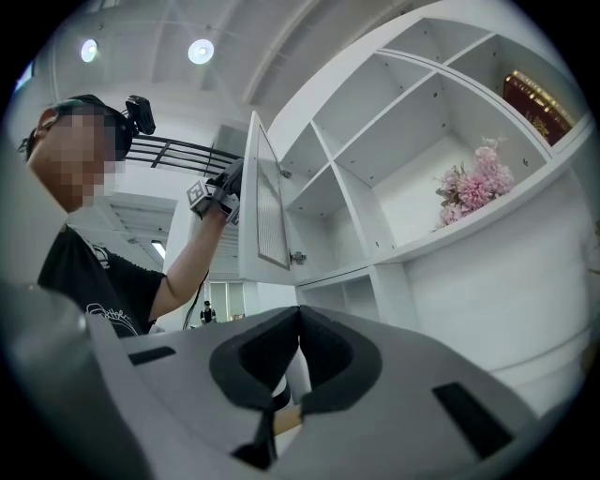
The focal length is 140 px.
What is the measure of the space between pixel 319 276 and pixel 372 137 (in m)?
0.411

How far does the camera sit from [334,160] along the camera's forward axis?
38.1cm

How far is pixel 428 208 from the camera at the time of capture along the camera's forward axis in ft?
1.126

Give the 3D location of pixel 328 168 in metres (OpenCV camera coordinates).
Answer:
(0.091, -0.216, 0.408)

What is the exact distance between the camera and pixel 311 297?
0.456 meters

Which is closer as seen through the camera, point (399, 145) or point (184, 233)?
point (399, 145)

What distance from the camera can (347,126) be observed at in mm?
537

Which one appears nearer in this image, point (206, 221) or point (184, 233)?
point (206, 221)

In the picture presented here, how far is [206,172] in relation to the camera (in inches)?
77.53

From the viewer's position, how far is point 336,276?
334 mm

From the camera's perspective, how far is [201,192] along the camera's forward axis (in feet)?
0.975

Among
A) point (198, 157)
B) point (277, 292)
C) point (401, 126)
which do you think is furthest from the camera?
point (198, 157)

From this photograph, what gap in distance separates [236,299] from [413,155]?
22.891ft

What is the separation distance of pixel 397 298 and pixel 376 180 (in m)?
0.416

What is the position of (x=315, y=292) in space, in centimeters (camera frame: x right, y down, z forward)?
(5.6, 18.7, 47.3)

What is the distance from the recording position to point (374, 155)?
37.0cm

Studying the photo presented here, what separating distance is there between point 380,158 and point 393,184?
0.118m

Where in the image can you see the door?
(266, 202)
